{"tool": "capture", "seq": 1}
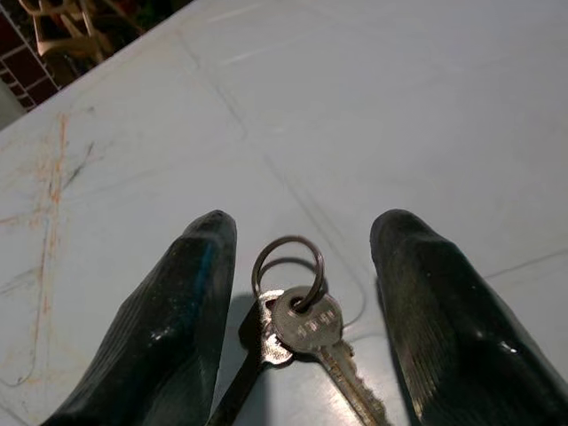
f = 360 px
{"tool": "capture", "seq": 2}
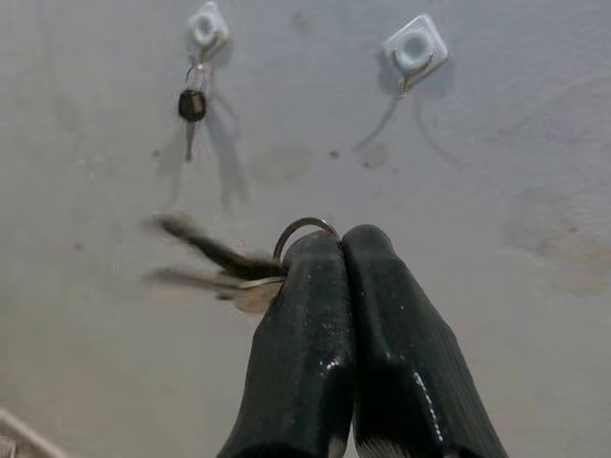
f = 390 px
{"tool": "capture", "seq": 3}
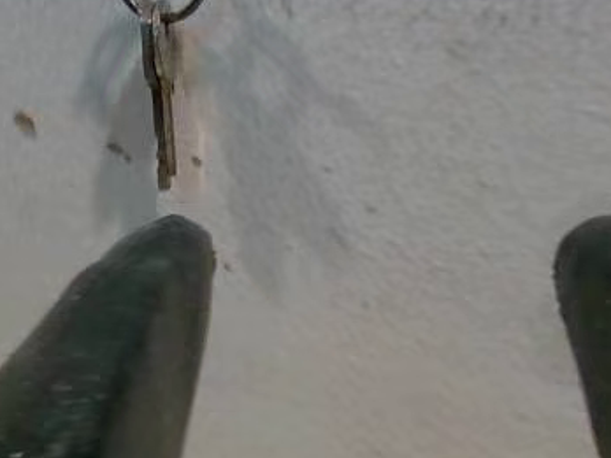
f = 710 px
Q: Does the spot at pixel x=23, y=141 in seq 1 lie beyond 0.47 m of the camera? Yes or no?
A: No
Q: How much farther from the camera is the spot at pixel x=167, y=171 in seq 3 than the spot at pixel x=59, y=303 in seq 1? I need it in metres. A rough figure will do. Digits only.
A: 0.08
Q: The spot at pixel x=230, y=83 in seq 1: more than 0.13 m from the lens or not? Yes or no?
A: Yes
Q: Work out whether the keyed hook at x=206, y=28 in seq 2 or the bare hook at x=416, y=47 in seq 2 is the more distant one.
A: keyed hook
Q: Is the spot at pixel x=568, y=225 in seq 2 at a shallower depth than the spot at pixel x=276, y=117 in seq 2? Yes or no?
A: Yes
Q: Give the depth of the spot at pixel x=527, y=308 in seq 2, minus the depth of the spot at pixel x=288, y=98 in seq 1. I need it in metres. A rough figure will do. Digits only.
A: 0.14
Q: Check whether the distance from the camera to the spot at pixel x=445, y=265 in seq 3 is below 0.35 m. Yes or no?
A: Yes
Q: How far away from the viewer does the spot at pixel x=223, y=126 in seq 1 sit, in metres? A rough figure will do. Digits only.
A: 0.21
